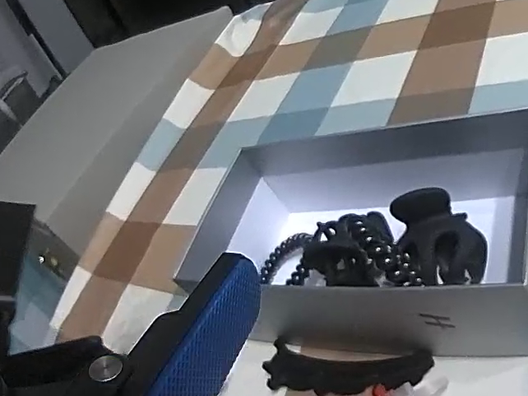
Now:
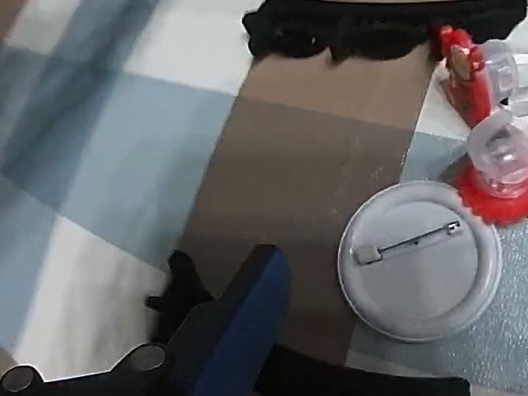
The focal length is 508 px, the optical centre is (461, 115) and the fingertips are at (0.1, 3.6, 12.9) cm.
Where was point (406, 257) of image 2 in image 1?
out of view
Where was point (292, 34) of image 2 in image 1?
[291, 381]
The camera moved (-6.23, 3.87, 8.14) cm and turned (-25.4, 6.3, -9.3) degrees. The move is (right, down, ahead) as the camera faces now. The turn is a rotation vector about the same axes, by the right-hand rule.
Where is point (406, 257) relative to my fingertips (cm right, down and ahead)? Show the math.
In image 1: out of view, so can't triangulate
Estimated depth ≈ 12.5 cm
Right of the camera = (x − centre x) × depth / focal length = (406 − 461) × 12.5 / 508 = -1.4 cm
Down from the camera = (y − centre y) × depth / focal length = (257 − 115) × 12.5 / 508 = 3.5 cm
Offset = (right, down, depth) − fingertips = (-1.4, 3.5, 12.5) − (0.1, 3.6, 12.9) = (-1.5, -0.1, -0.4) cm
Between the fingers? yes
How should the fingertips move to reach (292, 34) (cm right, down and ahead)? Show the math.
In image 1: (291, 381)
Lens distortion: too large to triangulate
Estimated depth ≈ 15.4 cm
Right of the camera ≈ -5.4 cm
Down from the camera ≈ -2.6 cm
Offset = (right, down, depth) − fingertips = (-5.4, -2.6, 15.4) − (0.1, 3.6, 12.9) = (-5.5, -6.2, 2.5) cm
Between the fingers? no
